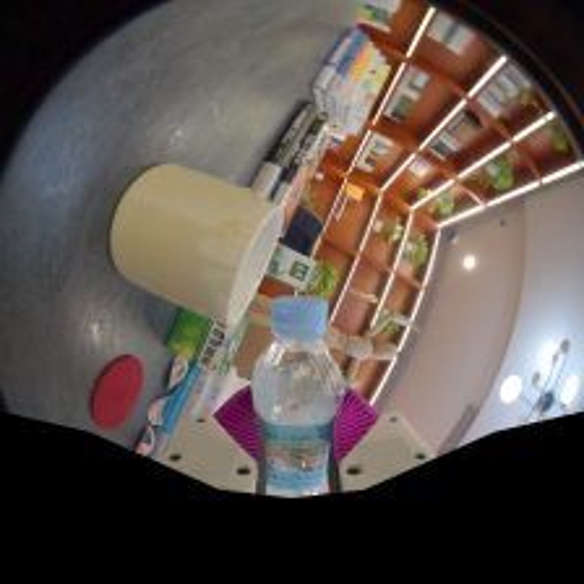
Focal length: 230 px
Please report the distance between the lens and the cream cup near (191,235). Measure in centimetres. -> 9.7 centimetres.
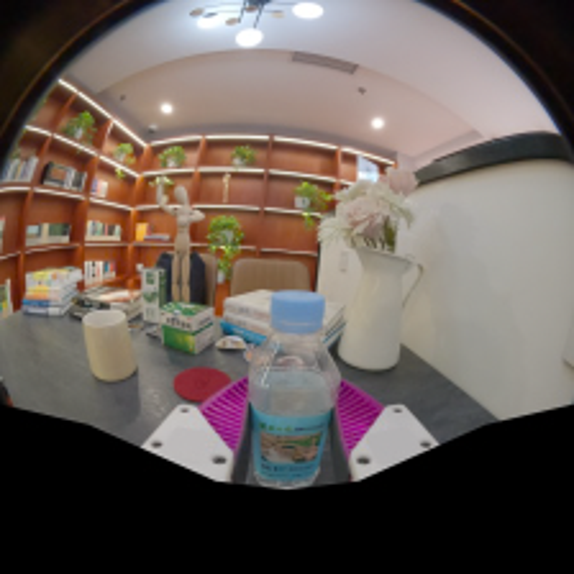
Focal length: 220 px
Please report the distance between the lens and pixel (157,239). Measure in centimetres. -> 223.3 centimetres.
